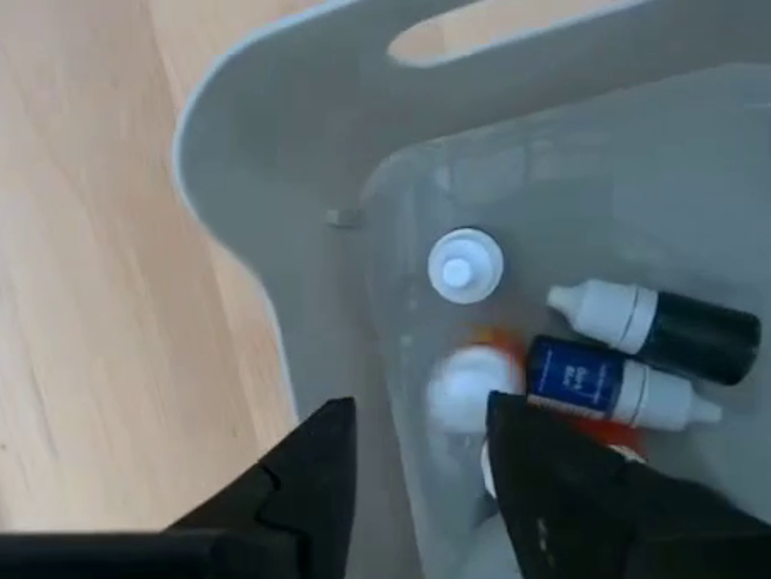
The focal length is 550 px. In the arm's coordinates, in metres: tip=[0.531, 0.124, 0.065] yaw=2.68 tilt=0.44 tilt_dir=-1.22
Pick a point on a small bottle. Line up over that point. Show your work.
Small bottle: pixel (693, 338)
Where the gripper would land: (436, 392)
Error right in the picture ≈ 0.056 m
Error up in the picture ≈ 0.012 m
Picture right, in the arm's axes = (cos(yaw), sin(yaw)) = (cos(2.68), sin(2.68)) = (-0.895, 0.445)
Picture up, in the arm's axes = (-sin(yaw), cos(yaw)) = (-0.445, -0.895)
Move = error right · picture right + error up · picture up = 0.056 · (-0.895, 0.445) + 0.012 · (-0.445, -0.895) = (-0.055, 0.014) m
New position = tip + move = (0.531, 0.124) + (-0.055, 0.014) = (0.476, 0.138) m
Distance to move = √((-0.055)² + 0.014²) = 0.057 m
Lined up before moving (within 0.02 m)? 0.057 ≥ 0.02, so no
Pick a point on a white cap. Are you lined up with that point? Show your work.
White cap: pixel (467, 254)
Where the gripper would land: (436, 392)
Error right in the picture ≈ 0.005 m
Error up in the picture ≈ 0.032 m
Picture right, in the arm's axes = (cos(yaw), sin(yaw)) = (cos(2.68), sin(2.68)) = (-0.895, 0.445)
Picture up, in the arm's axes = (-sin(yaw), cos(yaw)) = (-0.445, -0.895)
Move = error right · picture right + error up · picture up = 0.005 · (-0.895, 0.445) + 0.032 · (-0.445, -0.895) = (-0.019, -0.026) m
New position = tip + move = (0.531, 0.124) + (-0.019, -0.026) = (0.512, 0.098) m
Distance to move = √((-0.019)² + (-0.026)²) = 0.032 m
Lined up (within 0.02 m)? 0.032 ≥ 0.02, so no
